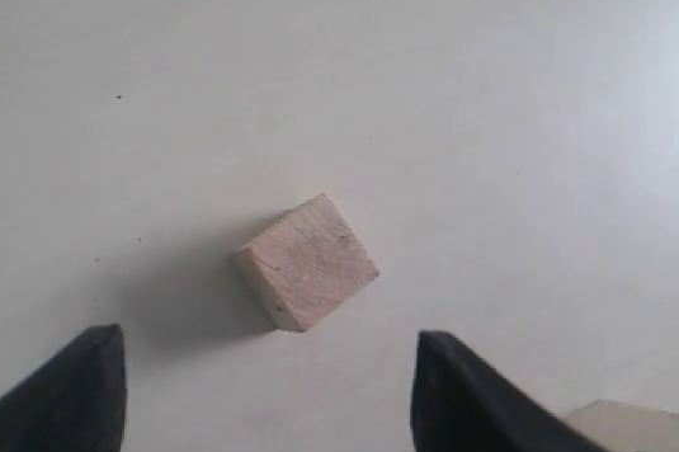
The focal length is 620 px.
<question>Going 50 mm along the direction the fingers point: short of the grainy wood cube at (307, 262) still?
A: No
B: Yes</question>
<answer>B</answer>
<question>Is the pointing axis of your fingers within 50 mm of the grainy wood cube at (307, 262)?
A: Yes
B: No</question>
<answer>A</answer>
